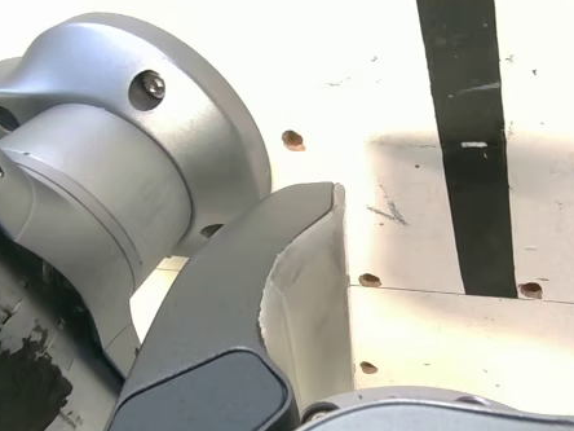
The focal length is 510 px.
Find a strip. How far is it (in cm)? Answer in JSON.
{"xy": [467, 106], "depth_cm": 14.9}
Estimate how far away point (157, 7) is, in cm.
16.1
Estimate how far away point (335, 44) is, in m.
0.150
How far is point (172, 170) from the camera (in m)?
0.175
